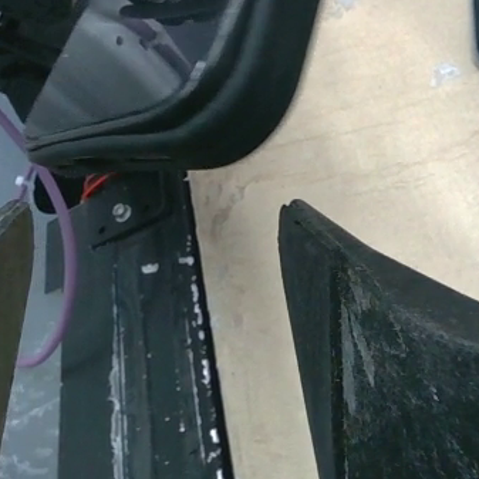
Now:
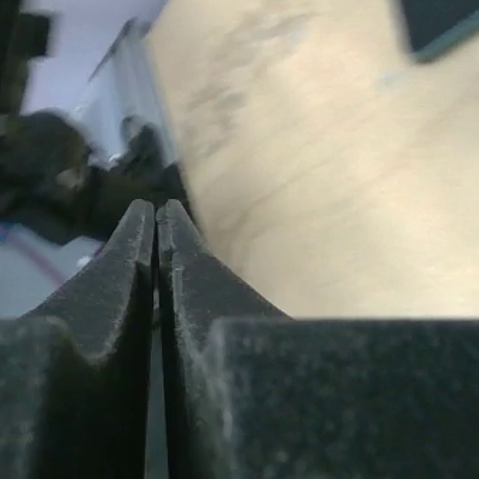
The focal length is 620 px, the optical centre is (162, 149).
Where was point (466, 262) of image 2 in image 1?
out of view
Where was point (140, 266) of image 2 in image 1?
on the gripper
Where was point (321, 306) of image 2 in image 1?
hidden
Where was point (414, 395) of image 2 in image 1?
on the gripper
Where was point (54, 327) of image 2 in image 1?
on the gripper
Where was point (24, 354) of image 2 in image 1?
on the gripper
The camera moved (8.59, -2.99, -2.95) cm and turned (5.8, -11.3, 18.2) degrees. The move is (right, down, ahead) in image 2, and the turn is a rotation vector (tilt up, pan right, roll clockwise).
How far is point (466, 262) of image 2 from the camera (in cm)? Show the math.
Same point in image 1: out of view, so can't triangulate
Depth by eye ≈ 27.7 cm
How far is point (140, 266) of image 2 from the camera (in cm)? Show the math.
Same point in image 1: it moves with the camera, so can't triangulate
Depth by eye ≈ 10.1 cm
